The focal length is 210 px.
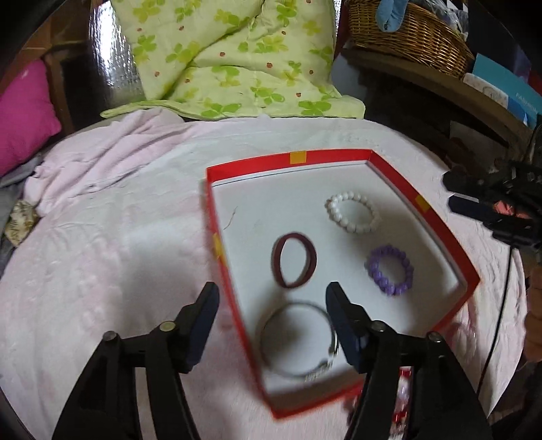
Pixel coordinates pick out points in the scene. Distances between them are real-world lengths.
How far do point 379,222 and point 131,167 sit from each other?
431 millimetres

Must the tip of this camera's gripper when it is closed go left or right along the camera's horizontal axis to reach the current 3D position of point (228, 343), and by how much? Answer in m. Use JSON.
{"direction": "left", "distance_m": 0.034}

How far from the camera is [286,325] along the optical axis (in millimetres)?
152

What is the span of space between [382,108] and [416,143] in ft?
1.82

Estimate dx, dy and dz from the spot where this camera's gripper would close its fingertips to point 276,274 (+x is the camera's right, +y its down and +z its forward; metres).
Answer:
(0.005, 0.002, 0.048)

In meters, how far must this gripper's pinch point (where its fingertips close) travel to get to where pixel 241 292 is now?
0.05

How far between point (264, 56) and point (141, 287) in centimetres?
72.7

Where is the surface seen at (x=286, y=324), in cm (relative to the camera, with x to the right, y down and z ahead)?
(1.3, 7.2, 15.2)

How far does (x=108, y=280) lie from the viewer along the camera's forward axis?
17.1cm

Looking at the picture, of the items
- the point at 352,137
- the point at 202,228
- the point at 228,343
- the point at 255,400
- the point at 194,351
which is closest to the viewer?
the point at 194,351

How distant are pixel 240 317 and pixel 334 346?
7.7 centimetres

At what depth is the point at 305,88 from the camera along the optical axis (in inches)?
22.21

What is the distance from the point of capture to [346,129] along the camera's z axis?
44.8 cm

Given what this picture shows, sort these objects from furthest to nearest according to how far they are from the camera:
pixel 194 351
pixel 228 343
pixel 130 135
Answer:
1. pixel 130 135
2. pixel 228 343
3. pixel 194 351

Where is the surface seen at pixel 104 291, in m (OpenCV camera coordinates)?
(-0.176, 0.063, 0.162)

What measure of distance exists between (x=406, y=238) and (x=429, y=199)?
0.480 ft

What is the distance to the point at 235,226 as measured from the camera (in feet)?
0.71

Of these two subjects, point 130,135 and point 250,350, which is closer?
point 250,350

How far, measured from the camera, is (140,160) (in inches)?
13.13

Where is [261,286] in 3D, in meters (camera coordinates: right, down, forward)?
(-0.008, 0.046, 0.173)

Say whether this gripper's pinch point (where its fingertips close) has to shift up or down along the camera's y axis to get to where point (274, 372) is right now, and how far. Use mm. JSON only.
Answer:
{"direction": "down", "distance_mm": 67}

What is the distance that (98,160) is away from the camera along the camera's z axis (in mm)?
288

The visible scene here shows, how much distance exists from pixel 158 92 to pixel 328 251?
0.73m

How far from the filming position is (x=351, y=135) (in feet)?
1.39

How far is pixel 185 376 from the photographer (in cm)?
12.6

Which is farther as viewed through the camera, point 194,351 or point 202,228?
point 202,228
